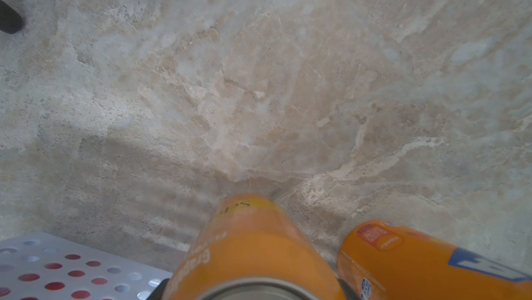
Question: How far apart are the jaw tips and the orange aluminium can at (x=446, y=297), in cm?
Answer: Approx. 7.8 cm

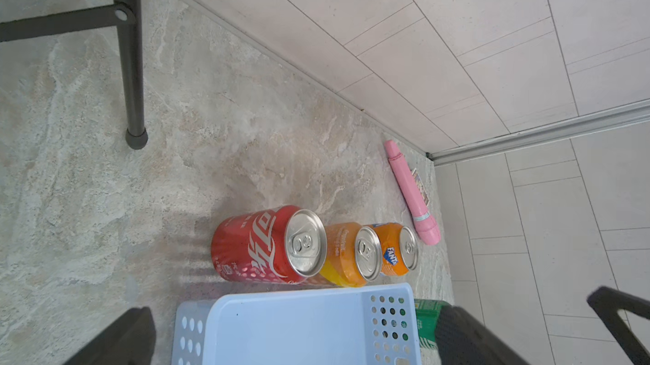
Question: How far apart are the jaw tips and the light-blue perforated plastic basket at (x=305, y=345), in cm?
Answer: Approx. 33.6 cm

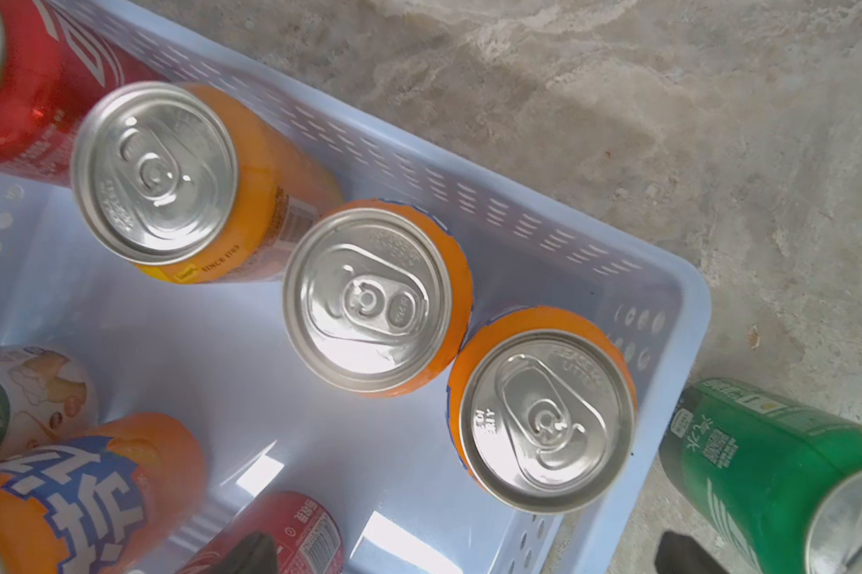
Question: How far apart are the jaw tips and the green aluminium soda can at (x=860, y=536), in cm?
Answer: Approx. 13.8 cm

